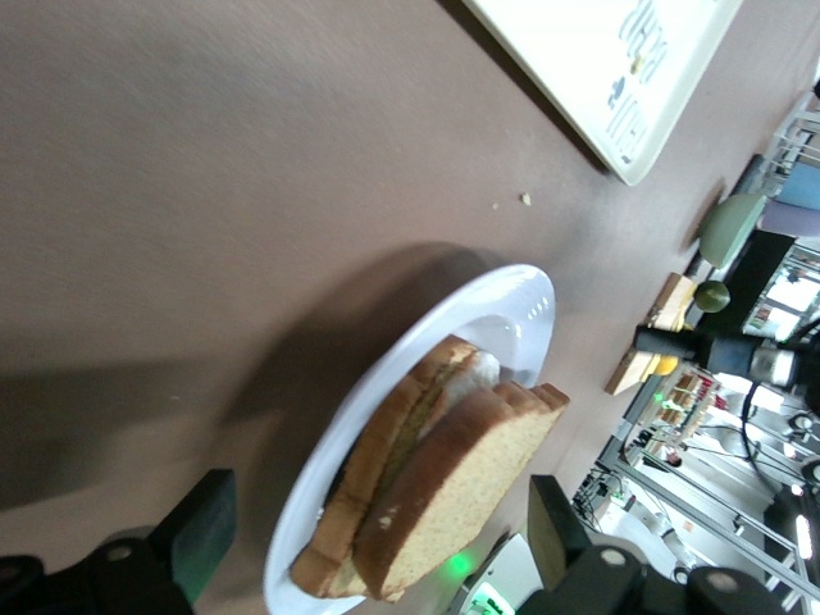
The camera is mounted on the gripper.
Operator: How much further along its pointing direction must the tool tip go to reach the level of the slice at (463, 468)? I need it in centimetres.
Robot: About 3.6 centimetres.
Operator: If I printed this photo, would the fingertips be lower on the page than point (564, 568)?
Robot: No.
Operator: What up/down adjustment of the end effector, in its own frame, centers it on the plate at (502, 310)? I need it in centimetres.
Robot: Move 5.5 centimetres up.
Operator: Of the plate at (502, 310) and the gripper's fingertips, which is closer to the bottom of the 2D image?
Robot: The gripper's fingertips are closer to the bottom edge than the plate at (502, 310).
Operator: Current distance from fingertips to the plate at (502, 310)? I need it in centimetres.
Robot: I estimate 12.3 centimetres.
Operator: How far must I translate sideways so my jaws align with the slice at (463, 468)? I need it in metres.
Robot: 0.030 metres right or so.
